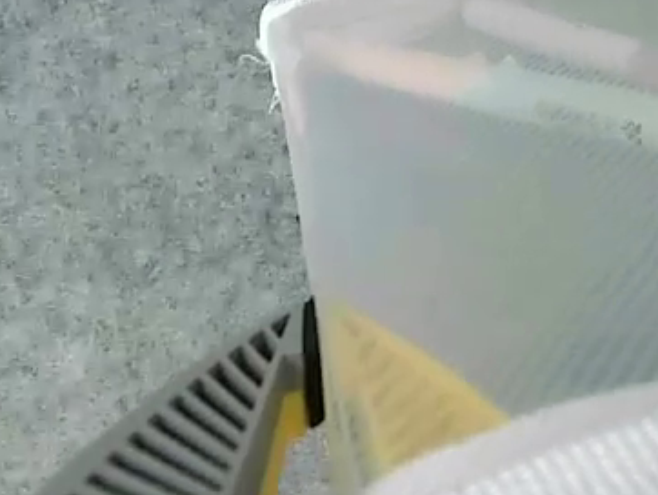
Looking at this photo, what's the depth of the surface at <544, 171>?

18.7 cm

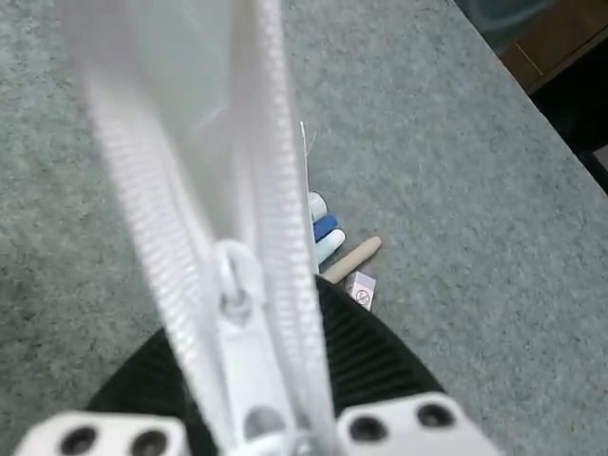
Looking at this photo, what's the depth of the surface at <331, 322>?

10.7 cm

